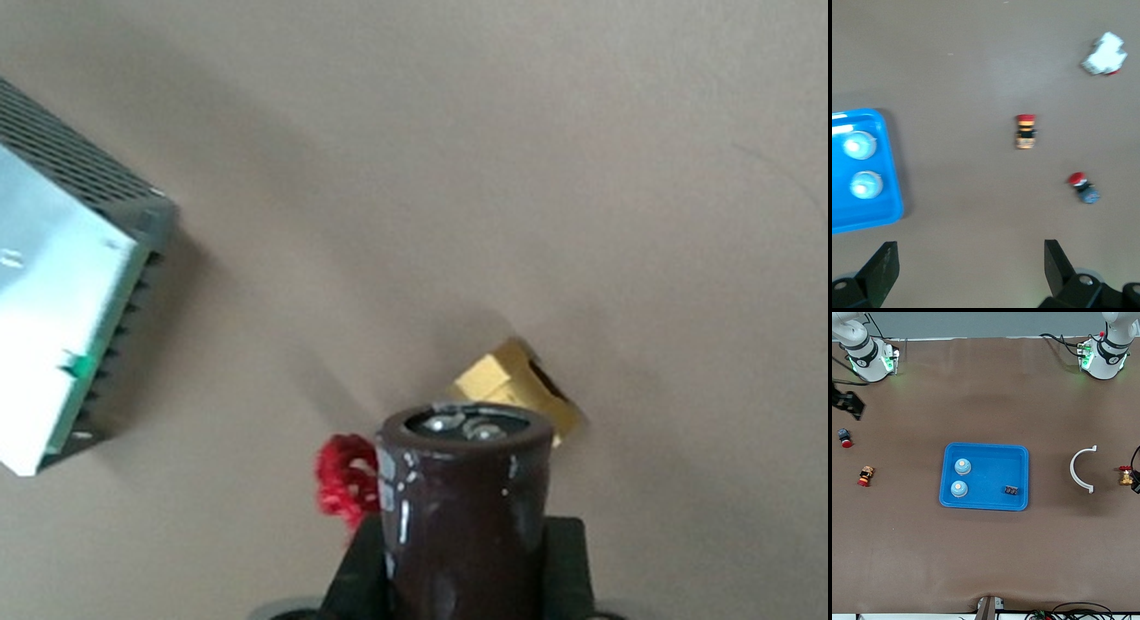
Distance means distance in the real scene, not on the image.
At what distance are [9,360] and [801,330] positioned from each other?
252 mm

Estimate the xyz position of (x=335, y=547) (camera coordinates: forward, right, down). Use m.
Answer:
(0.310, -0.027, 0.084)

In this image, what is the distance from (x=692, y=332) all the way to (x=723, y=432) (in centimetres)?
3.3

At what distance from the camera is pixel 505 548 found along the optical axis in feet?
0.432

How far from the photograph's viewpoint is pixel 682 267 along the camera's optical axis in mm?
244

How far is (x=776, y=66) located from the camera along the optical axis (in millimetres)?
223

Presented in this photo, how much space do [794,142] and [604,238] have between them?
0.061 metres

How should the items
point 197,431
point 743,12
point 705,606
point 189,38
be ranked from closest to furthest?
point 743,12, point 705,606, point 189,38, point 197,431

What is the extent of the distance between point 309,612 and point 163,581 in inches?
9.41

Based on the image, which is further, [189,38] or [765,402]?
[189,38]

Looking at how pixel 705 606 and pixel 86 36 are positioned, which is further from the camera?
pixel 86 36

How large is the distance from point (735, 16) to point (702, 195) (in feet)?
0.167

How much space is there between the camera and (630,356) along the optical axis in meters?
0.255

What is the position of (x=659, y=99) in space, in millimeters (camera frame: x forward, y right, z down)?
(237, 71, -61)

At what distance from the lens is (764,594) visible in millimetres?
254

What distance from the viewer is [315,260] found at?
0.290m

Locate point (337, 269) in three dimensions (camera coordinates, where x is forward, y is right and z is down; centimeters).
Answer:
(28.7, -2.5, -1.4)

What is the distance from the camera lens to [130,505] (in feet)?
1.121

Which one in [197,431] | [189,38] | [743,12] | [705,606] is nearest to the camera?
[743,12]

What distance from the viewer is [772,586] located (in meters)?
0.252

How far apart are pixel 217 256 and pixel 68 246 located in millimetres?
47

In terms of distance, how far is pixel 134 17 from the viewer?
29.8 centimetres

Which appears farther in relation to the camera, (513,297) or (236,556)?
(236,556)
